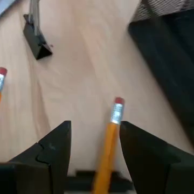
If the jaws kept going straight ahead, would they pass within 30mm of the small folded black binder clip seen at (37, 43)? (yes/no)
No.
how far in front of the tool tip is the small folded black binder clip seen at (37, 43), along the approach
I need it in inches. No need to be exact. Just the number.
2
